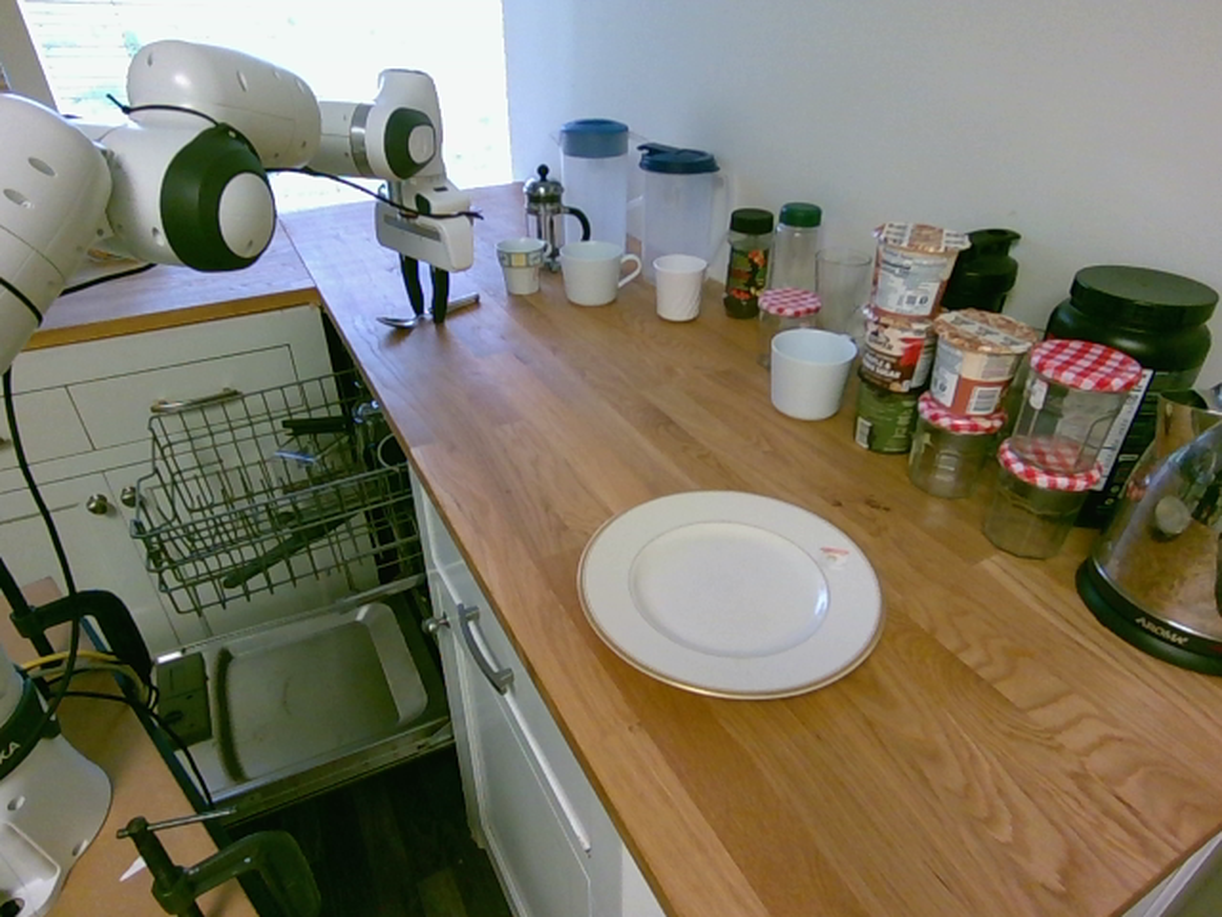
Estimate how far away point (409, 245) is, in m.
1.094
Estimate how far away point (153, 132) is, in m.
0.571
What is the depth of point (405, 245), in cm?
110.1
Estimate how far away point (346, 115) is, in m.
0.902
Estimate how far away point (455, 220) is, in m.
1.021
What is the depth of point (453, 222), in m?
1.018
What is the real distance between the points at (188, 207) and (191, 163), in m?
0.034
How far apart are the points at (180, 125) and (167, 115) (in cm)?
2.5
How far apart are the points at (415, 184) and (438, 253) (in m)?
0.096
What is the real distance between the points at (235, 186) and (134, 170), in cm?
6.9
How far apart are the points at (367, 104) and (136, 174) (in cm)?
42.4
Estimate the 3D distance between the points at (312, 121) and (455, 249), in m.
0.316
